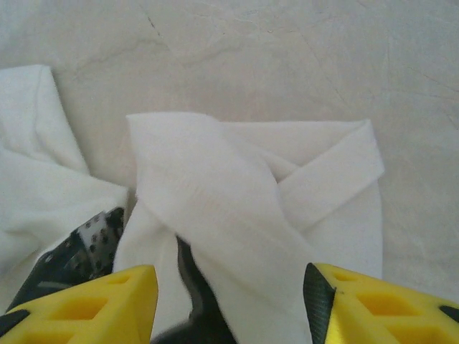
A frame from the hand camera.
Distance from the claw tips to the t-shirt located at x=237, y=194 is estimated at 34 mm.
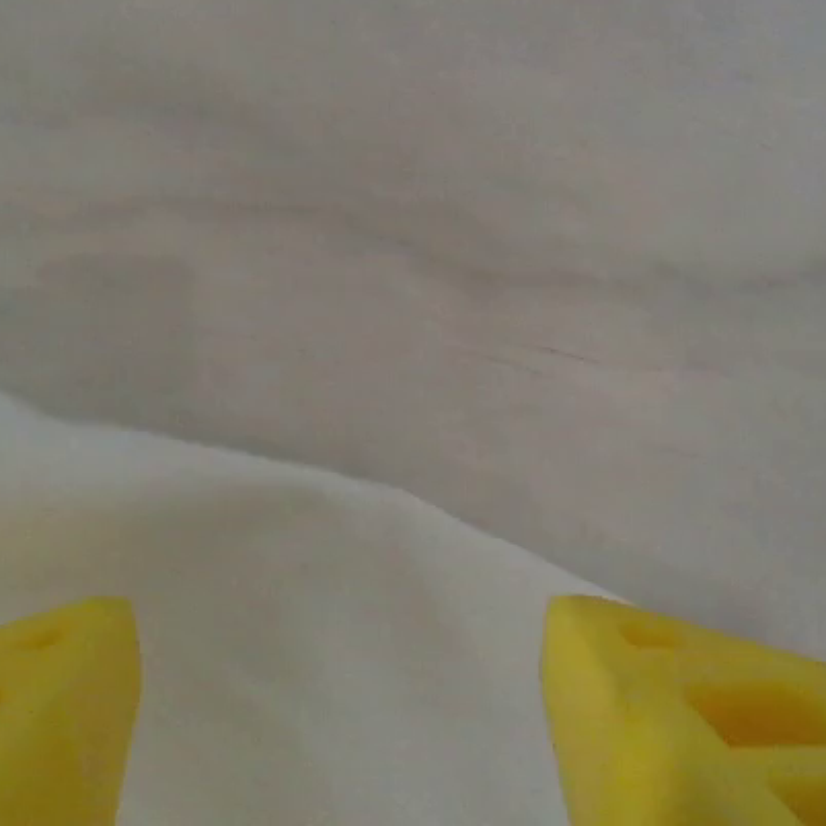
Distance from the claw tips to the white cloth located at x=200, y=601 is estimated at 34 mm.
